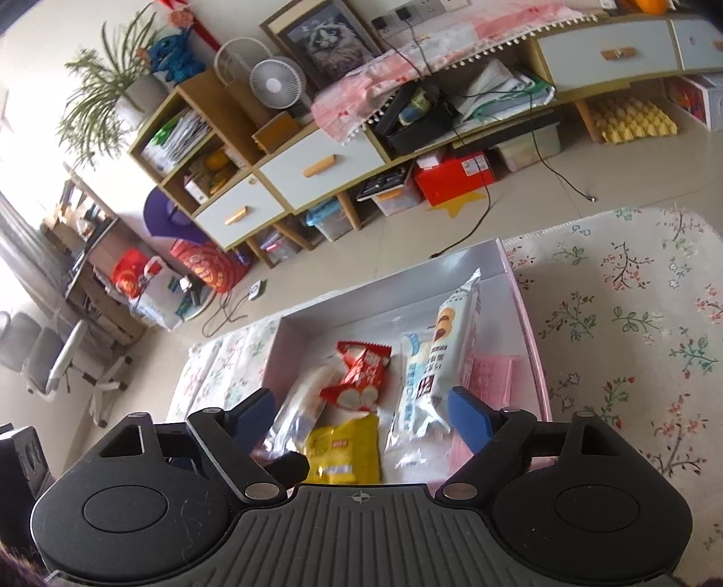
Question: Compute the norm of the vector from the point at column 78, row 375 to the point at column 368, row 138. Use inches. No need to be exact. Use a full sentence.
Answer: The distance separating the point at column 78, row 375 and the point at column 368, row 138 is roughly 90 inches.

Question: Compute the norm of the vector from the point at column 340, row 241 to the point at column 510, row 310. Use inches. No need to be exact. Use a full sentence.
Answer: The distance separating the point at column 340, row 241 and the point at column 510, row 310 is roughly 39 inches.

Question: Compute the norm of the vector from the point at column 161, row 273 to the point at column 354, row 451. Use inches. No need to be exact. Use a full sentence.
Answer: The distance separating the point at column 161, row 273 and the point at column 354, row 451 is roughly 68 inches.

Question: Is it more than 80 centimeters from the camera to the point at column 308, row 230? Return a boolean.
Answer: true

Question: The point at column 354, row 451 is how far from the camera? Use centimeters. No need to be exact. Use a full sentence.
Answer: The camera sees the point at column 354, row 451 at a depth of 25 centimeters.

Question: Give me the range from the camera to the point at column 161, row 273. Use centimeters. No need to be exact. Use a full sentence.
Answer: From where the picture was taken, the point at column 161, row 273 is about 157 centimeters away.

